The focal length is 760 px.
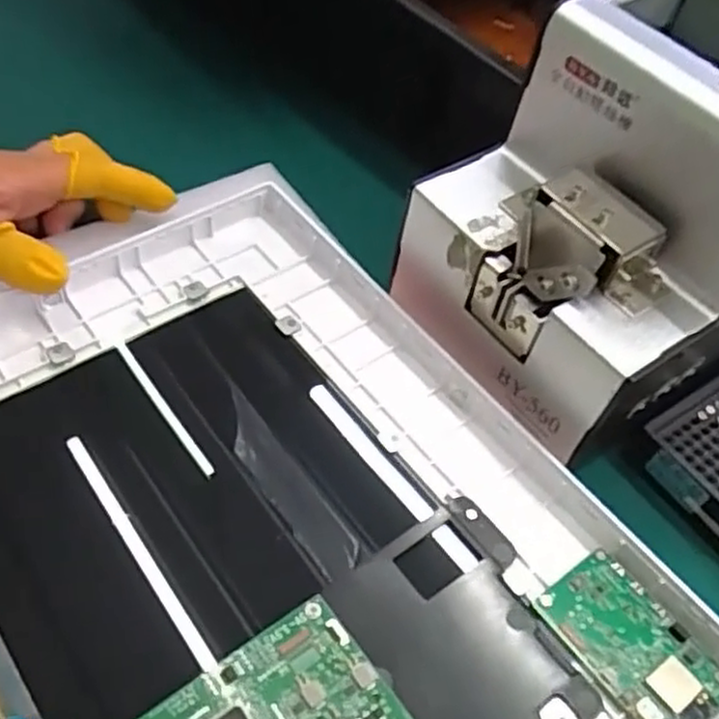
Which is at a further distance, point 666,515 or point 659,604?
point 666,515

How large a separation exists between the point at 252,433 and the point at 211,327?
0.574ft

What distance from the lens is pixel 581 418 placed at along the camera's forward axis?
313 mm

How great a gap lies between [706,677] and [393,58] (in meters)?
0.404

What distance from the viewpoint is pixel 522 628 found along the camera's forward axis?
0.922 ft

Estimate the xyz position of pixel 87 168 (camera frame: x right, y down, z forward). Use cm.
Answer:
(-13.4, -9.3, 36.3)

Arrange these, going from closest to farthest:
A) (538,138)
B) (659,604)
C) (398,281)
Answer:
(659,604)
(538,138)
(398,281)

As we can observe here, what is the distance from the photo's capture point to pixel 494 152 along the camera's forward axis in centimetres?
35.2

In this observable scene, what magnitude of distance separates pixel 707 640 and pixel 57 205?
0.345m

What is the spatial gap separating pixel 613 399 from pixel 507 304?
5.7cm

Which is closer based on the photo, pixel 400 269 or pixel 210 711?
pixel 210 711

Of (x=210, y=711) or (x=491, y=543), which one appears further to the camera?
(x=491, y=543)

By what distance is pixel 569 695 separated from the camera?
10.54 inches

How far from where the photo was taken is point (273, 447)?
3.771 feet

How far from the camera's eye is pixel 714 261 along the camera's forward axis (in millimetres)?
300

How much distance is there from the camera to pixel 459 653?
270 millimetres

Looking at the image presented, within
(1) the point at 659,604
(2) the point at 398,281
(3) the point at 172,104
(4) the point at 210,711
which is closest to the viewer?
(4) the point at 210,711

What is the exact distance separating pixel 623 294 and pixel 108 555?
149.4cm

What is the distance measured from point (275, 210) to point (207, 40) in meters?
0.257

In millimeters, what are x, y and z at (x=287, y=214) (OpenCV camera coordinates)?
(-39, -74, 393)

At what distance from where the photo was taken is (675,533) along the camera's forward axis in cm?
34.4

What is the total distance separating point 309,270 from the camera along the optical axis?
0.383 metres

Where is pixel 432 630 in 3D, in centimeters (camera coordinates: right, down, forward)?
(2.6, 9.8, 27.4)
